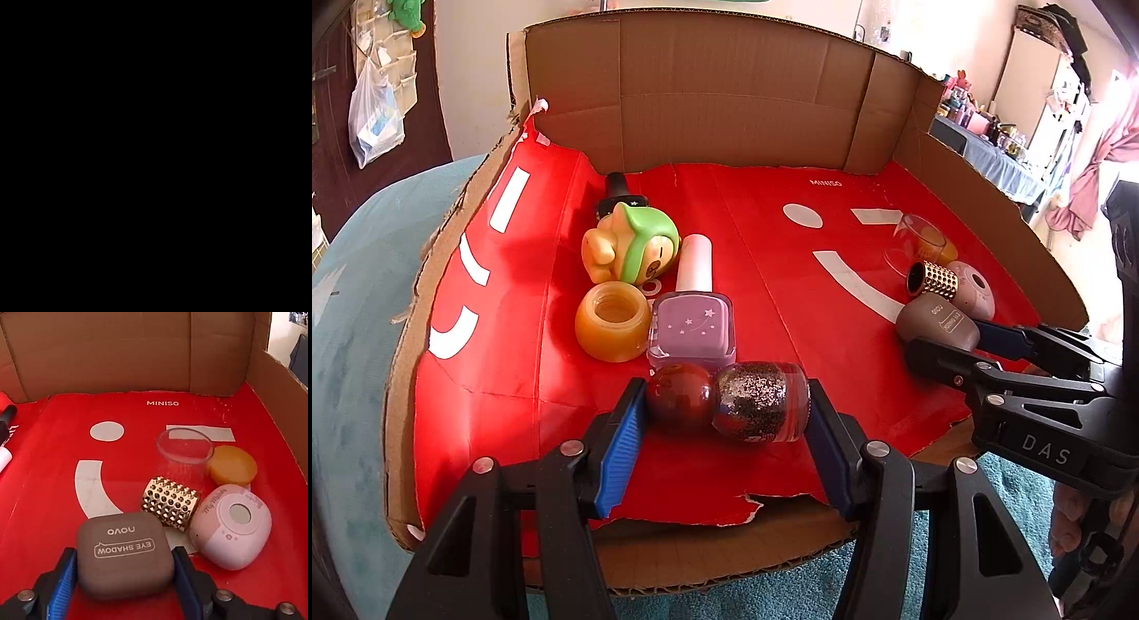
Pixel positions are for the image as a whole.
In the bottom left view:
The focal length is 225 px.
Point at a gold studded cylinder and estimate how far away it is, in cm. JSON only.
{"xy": [170, 503], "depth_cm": 12.6}
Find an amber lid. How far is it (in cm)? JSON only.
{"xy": [233, 464], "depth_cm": 14.3}
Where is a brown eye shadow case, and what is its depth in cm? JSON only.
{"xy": [125, 553], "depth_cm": 10.7}
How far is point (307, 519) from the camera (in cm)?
10.7
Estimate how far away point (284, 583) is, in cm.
10.0
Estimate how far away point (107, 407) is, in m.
0.23
